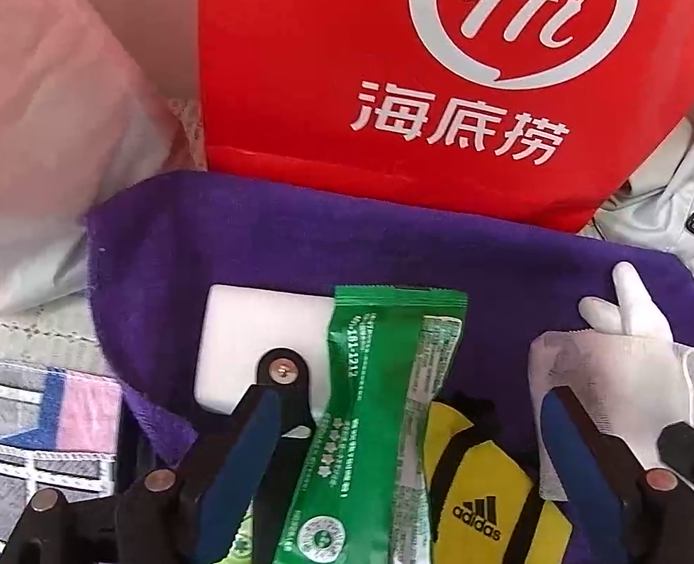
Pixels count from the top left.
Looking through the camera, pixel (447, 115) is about seventeen centimetres away.
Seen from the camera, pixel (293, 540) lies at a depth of thirteen centimetres.
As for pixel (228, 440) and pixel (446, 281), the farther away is pixel (446, 281).
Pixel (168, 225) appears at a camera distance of eighteen centimetres.
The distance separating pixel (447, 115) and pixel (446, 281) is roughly nine centimetres.
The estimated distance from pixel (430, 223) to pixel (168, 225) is thirteen centimetres.
